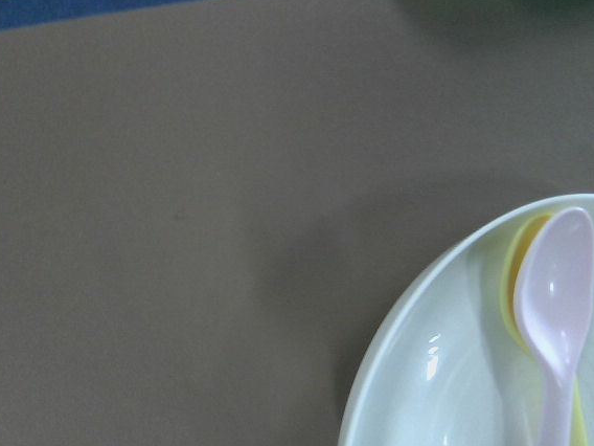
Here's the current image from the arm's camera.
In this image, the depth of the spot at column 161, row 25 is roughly 16.1 cm.
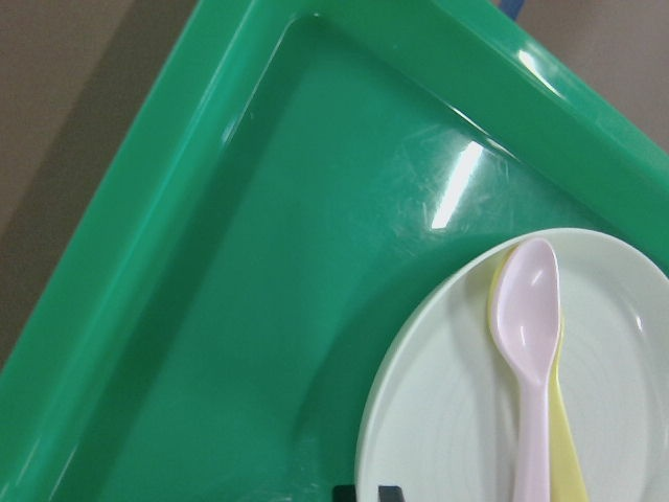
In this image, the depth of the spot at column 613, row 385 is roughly 22.4 cm.
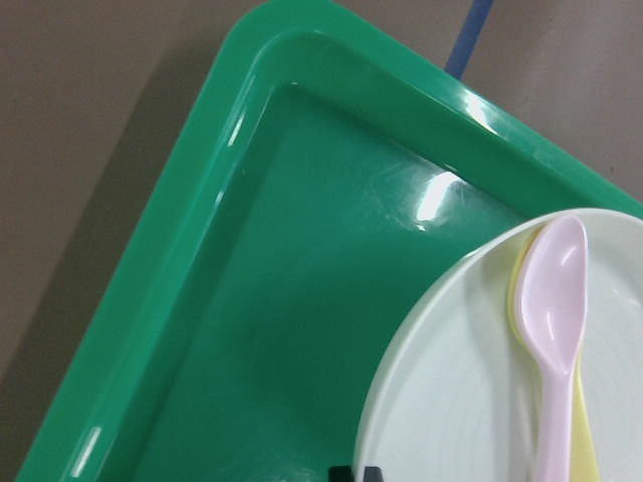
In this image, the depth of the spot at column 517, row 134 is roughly 20.3 cm.
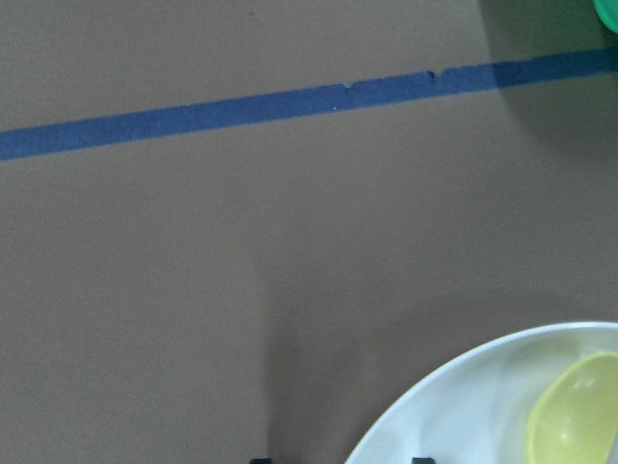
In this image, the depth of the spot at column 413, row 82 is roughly 16.8 cm.
